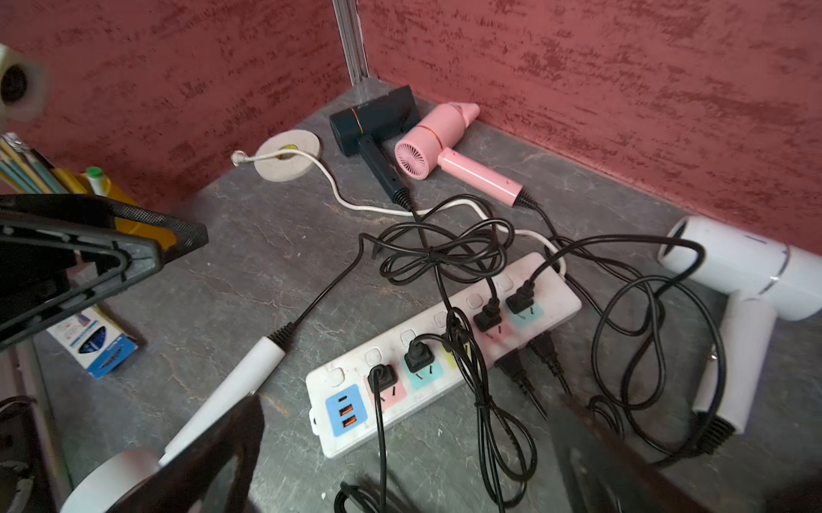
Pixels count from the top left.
forward distance from the gripper tips along the gripper's pointing direction to the black plug at (520, 300) (inches) = 7.6
required lateral move for the white power strip = left
sideways alignment to the black plug at (520, 300) (inches) = right 4.8
